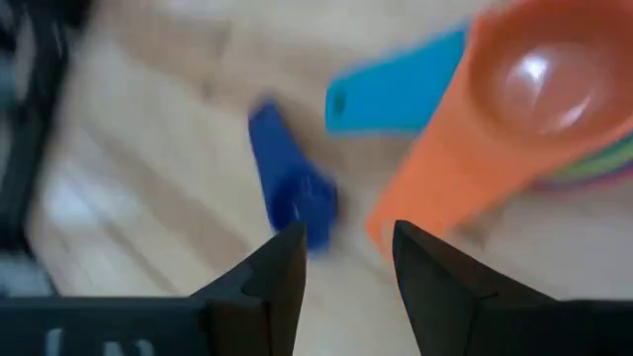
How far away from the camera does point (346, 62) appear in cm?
23.4

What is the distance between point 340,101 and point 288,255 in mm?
110

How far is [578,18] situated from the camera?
115 millimetres

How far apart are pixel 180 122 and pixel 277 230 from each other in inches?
7.09

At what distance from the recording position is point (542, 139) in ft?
0.400

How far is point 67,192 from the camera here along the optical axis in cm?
45.9

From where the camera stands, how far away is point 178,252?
12.50 inches

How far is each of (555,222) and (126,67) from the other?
1.518 feet

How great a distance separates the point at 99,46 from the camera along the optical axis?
0.439 m

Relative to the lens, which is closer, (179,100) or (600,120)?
(600,120)

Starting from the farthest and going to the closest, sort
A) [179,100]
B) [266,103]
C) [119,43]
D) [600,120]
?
[119,43], [179,100], [266,103], [600,120]

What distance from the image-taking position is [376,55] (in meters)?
0.222

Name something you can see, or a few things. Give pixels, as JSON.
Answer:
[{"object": "orange cup", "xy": [535, 84]}]

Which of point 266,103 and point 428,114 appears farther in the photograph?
point 266,103

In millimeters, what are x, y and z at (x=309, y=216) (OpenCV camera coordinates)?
(-10, 26, 230)

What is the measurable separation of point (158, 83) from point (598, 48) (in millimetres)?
377

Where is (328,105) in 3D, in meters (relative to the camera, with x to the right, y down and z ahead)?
(0.003, -0.040, 0.173)

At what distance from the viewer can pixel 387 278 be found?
207 millimetres
